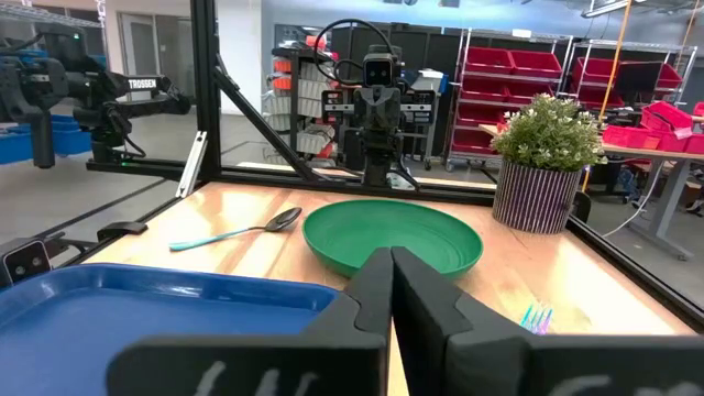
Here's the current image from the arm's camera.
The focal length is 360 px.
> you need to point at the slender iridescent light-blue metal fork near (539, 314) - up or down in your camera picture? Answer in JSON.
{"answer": "down"}
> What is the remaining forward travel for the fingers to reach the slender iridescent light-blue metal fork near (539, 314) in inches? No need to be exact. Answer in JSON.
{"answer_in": 9}
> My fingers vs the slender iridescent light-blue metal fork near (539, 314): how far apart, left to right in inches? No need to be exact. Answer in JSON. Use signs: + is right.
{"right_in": 8}
